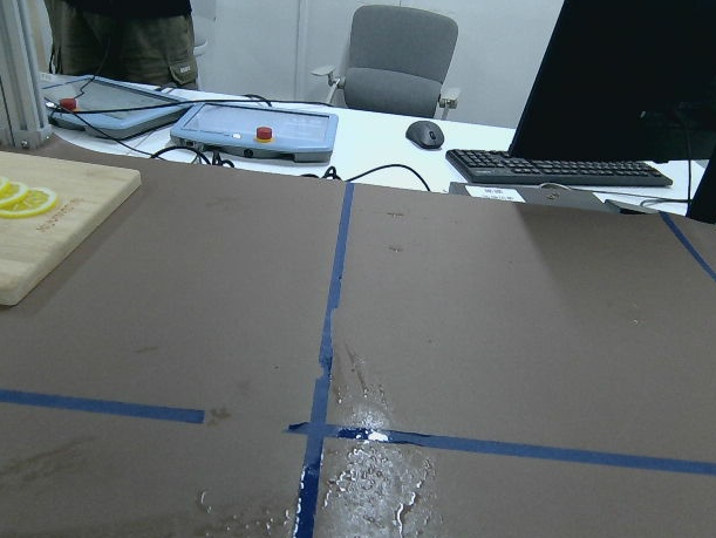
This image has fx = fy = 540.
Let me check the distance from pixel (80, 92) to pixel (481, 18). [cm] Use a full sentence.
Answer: The straight-line distance between pixel (80, 92) and pixel (481, 18) is 178.6 centimetres.
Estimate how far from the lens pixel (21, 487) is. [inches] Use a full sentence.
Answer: Pixel (21, 487) lies at roughly 11.3 inches from the camera.
